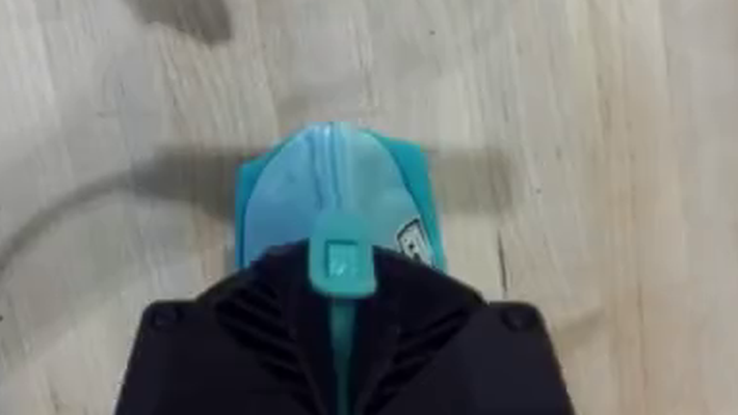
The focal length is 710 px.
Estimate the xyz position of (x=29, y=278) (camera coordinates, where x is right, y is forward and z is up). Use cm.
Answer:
(-14.6, 29.8, -3.1)

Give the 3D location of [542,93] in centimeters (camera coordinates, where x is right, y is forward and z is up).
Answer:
(7.9, 32.7, 5.2)

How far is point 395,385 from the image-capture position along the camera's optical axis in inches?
6.05

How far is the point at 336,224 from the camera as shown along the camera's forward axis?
0.626 feet

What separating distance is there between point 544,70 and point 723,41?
0.290ft

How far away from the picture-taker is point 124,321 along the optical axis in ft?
1.00

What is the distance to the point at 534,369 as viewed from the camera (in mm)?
153

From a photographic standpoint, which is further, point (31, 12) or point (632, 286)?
point (632, 286)

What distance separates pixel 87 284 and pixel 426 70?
177 mm

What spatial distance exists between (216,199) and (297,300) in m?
0.14

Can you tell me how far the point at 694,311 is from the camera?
1.149ft

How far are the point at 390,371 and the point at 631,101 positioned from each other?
229mm

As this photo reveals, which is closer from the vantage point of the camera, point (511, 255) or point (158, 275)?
point (158, 275)

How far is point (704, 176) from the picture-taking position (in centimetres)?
34.4

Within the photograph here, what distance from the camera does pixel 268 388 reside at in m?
0.14

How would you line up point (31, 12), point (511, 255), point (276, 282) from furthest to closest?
1. point (511, 255)
2. point (31, 12)
3. point (276, 282)

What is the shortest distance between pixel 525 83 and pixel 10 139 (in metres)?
0.23

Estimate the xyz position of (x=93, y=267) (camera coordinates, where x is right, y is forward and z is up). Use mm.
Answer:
(-120, 301, -26)

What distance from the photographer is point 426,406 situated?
0.14m

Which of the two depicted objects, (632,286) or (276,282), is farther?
(632,286)

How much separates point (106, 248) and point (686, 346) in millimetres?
278

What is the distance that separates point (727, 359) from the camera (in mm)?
356

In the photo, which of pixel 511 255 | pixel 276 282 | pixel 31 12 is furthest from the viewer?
pixel 511 255
